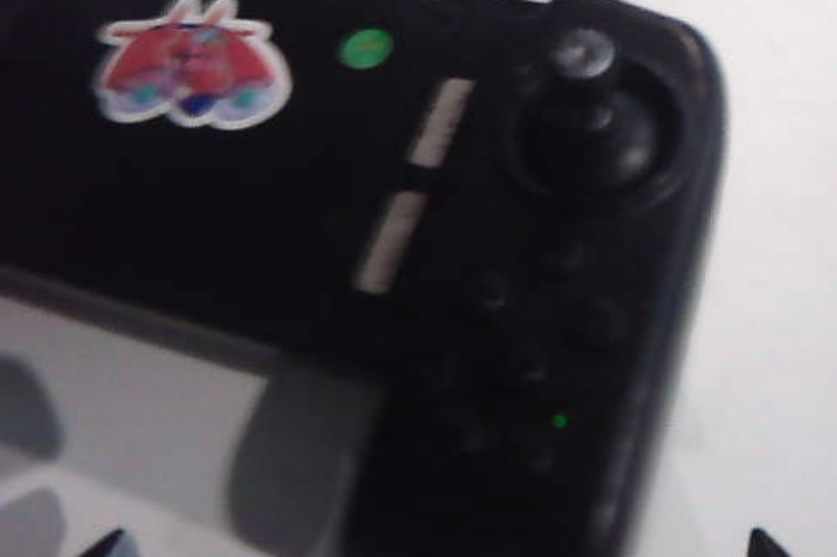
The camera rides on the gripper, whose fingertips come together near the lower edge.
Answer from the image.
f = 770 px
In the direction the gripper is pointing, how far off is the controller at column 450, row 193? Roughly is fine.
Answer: approximately 5 cm
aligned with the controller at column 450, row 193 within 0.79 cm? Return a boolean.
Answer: false
